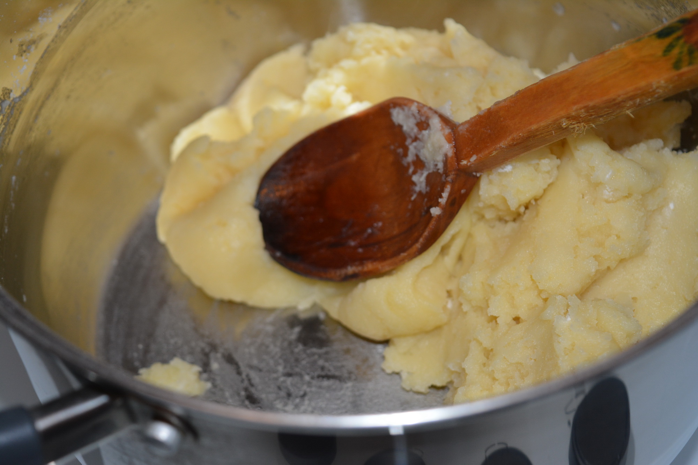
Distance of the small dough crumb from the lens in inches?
~10.3 inches.
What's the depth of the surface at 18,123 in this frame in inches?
~10.2 inches.
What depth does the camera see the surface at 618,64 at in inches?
~8.2 inches.
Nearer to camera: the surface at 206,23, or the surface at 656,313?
The surface at 656,313.
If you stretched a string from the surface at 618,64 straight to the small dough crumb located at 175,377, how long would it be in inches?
~6.0 inches.
